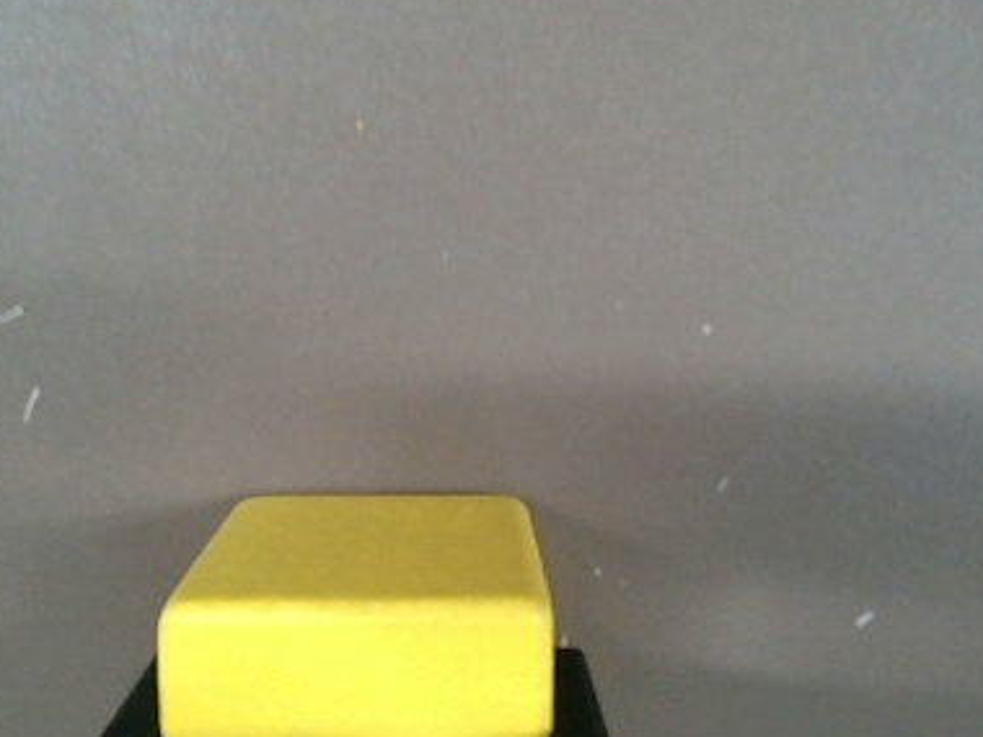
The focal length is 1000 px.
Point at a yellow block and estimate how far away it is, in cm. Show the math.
Pixel: (353, 640)
Edge pixels: (164, 724), (549, 724)
Size in pixels = 549 - 164 = 385 px
Actual size ≈ 4.9 cm
Depth = focal length · actual size / size in pixels = 1000 · 4.9 / 385 = 12.7 cm
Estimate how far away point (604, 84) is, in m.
0.17
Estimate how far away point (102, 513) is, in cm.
17.6
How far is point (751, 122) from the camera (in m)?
0.17
